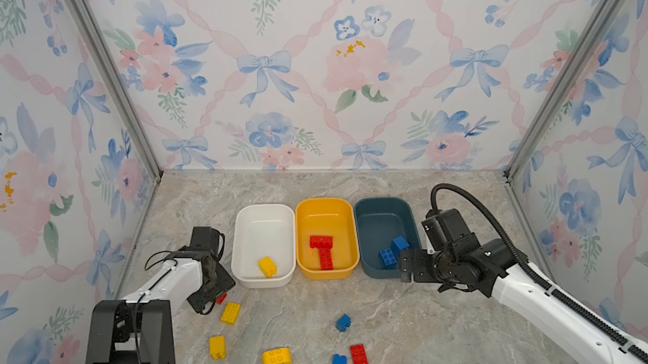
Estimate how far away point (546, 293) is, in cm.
50.0
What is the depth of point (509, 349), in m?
0.871
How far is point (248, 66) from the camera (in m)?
0.982
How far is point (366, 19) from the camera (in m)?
0.900
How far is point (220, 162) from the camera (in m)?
1.241
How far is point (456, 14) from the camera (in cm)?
88.7
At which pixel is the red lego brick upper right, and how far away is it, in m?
(316, 241), 1.033 m
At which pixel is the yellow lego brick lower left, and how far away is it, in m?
(217, 345), 0.857 m
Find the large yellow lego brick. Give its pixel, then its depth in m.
(276, 359), 0.820 m
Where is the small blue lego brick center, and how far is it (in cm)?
(345, 321), 89.3 cm
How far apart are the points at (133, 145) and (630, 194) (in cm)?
129.0
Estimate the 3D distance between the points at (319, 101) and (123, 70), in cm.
53.2
